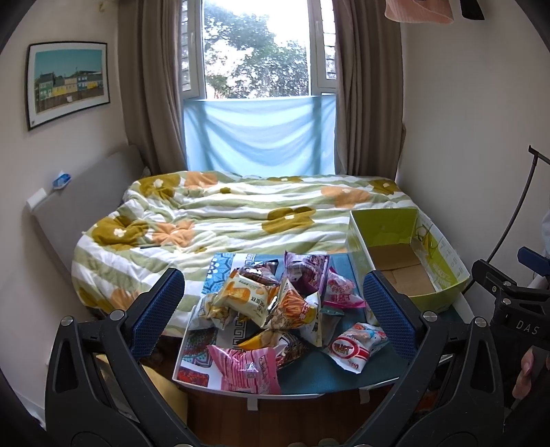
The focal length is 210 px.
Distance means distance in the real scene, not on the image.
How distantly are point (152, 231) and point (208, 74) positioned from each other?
1.36 meters

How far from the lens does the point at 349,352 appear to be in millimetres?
307

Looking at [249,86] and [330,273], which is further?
[249,86]

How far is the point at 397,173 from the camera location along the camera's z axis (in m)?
1.60

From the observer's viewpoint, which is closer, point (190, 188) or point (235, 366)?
point (235, 366)

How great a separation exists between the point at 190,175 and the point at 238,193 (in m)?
0.42

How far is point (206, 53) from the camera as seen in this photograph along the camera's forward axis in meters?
1.39

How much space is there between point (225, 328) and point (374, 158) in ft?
5.53

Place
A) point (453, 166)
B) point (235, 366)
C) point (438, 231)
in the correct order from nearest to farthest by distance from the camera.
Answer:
point (235, 366)
point (438, 231)
point (453, 166)

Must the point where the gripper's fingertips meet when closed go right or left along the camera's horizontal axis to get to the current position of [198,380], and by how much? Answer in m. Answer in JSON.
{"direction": "left", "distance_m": 0.158}

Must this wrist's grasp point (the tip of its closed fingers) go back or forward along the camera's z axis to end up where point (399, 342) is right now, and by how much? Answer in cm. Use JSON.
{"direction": "back", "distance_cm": 5.7}

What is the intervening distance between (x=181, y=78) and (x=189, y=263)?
1468mm

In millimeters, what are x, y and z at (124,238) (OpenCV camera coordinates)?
(-800, 148, 919)

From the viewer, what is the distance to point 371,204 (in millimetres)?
1215

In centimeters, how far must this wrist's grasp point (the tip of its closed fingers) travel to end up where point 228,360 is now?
28.5

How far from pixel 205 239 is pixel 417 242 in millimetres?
950

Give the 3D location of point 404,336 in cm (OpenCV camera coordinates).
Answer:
(5.9, 5.7, 7.1)

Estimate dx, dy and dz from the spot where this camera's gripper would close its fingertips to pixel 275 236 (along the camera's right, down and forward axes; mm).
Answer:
(3, 86, 881)

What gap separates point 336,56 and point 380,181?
39.58 inches

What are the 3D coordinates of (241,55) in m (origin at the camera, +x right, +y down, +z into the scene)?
(-0.281, -1.305, 1.414)

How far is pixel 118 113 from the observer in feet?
4.08

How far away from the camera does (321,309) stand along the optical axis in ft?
1.33

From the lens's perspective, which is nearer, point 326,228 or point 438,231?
point 438,231

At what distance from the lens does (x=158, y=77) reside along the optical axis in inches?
47.67

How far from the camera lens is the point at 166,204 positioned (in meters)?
1.26

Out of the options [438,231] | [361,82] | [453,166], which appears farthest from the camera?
[361,82]

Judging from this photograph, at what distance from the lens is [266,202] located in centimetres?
127.4
